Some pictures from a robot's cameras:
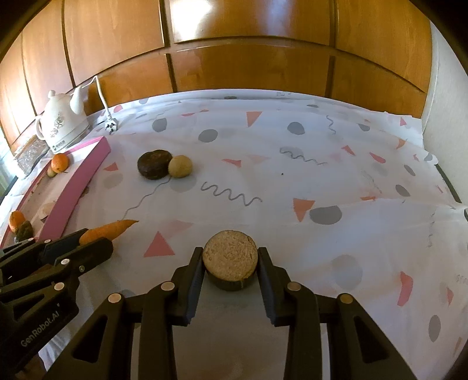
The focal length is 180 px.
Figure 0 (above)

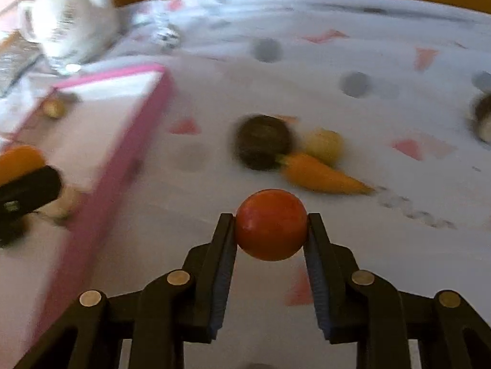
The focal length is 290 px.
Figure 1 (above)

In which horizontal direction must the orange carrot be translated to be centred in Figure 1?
Left

